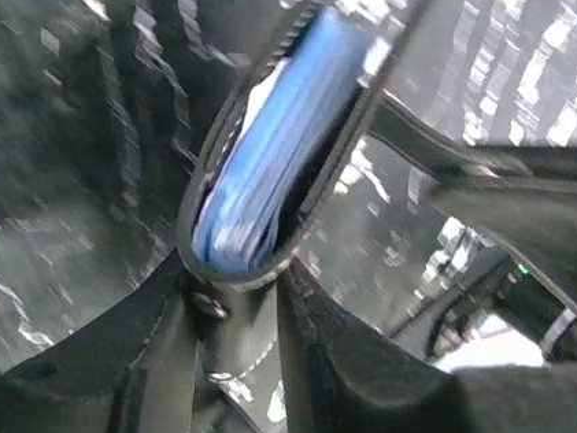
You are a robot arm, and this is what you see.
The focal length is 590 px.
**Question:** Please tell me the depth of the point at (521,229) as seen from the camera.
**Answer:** 17.0 cm.

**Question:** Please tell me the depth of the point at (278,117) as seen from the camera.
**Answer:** 10.6 cm.

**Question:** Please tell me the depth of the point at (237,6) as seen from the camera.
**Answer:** 15.4 cm.

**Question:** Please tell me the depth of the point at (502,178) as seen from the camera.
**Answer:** 16.1 cm.

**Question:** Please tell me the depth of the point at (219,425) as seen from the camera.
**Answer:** 27.6 cm.

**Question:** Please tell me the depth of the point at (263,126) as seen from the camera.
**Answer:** 10.5 cm.

